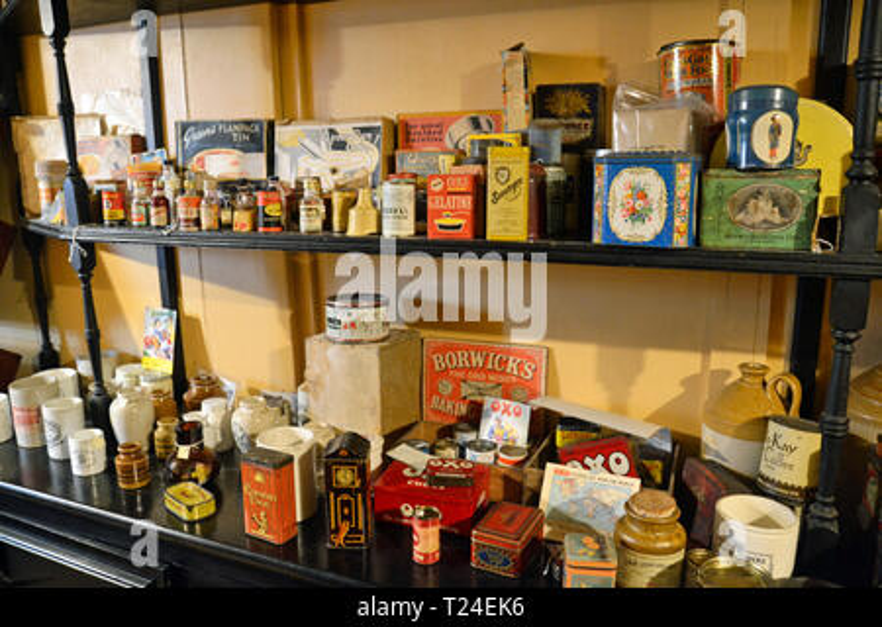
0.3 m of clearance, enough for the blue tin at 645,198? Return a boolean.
true
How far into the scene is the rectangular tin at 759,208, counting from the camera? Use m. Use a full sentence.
Seen from the camera, the rectangular tin at 759,208 lies at a depth of 1.349 m.
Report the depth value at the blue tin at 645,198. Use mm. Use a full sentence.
The z-distance from the camera to the blue tin at 645,198 is 1391 mm.
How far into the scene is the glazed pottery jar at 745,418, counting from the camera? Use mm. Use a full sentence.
The glazed pottery jar at 745,418 has a depth from the camera of 1537 mm.
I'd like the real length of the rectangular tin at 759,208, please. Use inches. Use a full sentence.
Measured end to end, the rectangular tin at 759,208 is approximately 6.5 in.
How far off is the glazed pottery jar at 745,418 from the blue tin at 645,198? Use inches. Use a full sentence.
The distance separating the blue tin at 645,198 and the glazed pottery jar at 745,418 is roughly 16.7 in.
